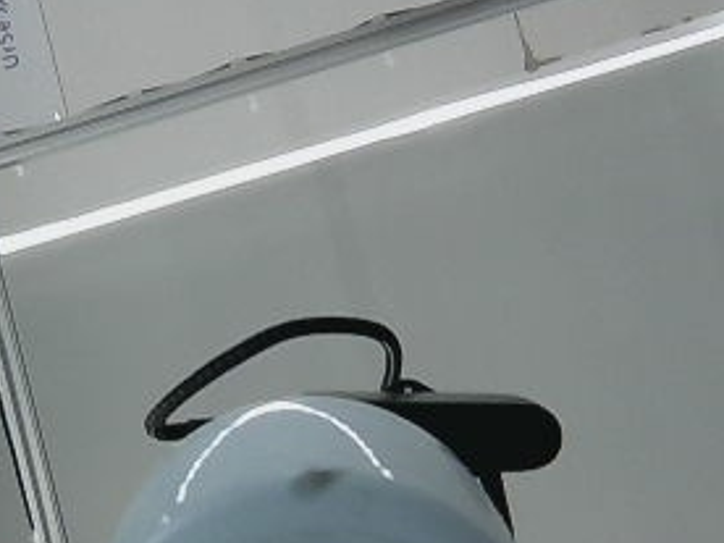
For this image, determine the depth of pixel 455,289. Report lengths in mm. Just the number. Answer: 2334
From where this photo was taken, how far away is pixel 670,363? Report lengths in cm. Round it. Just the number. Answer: 228
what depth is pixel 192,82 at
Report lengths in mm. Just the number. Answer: 1398
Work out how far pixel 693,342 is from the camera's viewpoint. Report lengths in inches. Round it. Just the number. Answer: 90
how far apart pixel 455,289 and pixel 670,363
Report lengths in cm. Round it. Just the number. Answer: 41
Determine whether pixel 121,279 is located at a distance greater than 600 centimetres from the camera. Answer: No
